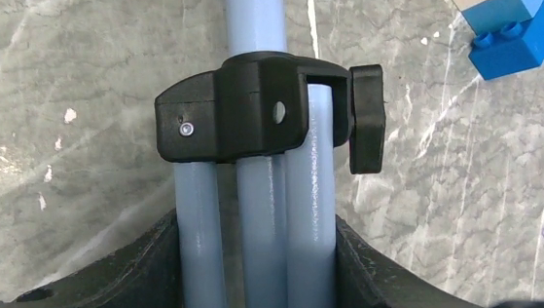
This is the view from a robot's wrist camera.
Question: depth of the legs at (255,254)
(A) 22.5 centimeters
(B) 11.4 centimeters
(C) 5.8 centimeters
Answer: B

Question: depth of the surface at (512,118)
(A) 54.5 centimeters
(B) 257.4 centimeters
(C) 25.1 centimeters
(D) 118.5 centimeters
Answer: C

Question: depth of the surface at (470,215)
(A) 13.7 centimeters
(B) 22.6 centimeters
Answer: B

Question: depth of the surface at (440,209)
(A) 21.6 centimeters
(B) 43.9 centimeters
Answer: A

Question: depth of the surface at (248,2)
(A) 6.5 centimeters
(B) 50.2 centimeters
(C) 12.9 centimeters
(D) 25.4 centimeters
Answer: C

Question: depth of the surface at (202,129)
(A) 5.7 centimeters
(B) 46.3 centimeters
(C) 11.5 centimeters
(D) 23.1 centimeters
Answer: C

